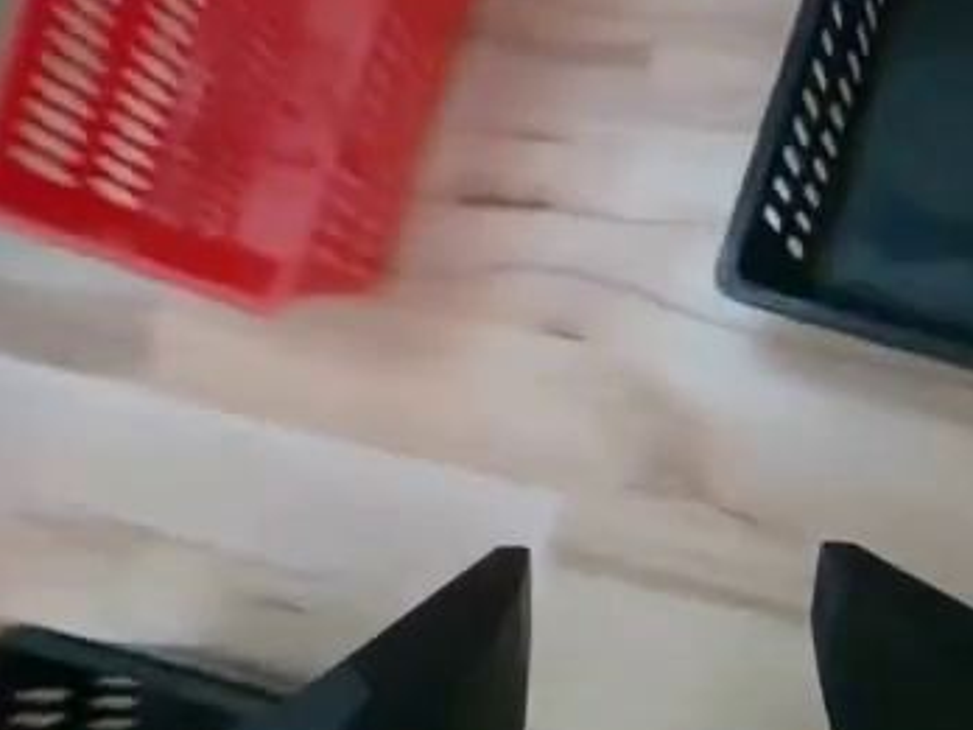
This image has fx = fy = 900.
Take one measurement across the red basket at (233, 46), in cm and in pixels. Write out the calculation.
Physical size ≈ 11.7 cm
Edge pixels: (23, 8), (424, 132)
Size in pixels = √((424 − 23)² + (132 − 8)²) = 420 px
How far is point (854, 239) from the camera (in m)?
0.246
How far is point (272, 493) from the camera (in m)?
0.291
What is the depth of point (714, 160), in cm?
25.9
